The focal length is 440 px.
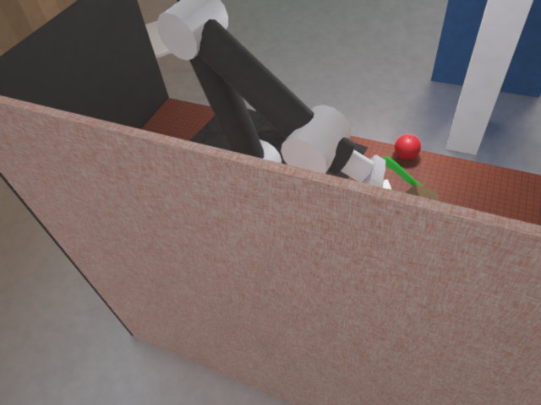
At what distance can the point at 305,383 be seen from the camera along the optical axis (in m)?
1.492

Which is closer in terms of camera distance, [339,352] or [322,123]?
[322,123]

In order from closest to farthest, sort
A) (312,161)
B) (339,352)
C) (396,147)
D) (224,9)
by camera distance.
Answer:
(312,161)
(224,9)
(339,352)
(396,147)

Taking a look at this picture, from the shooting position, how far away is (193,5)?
3.010 ft

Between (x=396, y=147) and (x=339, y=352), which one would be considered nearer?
(x=339, y=352)

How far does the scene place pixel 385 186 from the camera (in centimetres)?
132.6

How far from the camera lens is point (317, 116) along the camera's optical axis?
90.6 centimetres

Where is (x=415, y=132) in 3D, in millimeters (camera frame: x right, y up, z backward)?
(901, 433, -2726)

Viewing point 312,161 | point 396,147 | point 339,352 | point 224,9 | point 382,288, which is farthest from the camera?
point 396,147

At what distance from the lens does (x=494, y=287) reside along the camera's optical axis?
69.9cm

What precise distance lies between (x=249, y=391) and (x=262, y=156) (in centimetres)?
111.5

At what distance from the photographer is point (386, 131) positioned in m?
2.760

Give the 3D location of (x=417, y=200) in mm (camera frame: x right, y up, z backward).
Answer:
(214, 3, -641)

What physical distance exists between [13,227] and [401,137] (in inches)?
88.24

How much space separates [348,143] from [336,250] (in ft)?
0.786

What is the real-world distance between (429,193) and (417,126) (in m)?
1.912

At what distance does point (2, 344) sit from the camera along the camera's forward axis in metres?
2.063

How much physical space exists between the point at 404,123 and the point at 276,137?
1.499 m

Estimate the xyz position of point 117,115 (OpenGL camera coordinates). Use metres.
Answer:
(-0.540, 0.308, -1.545)

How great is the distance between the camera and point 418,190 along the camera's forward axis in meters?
0.977

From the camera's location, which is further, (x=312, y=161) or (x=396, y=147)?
(x=396, y=147)

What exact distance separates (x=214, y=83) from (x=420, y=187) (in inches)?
20.77

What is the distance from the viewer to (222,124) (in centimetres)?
109.9
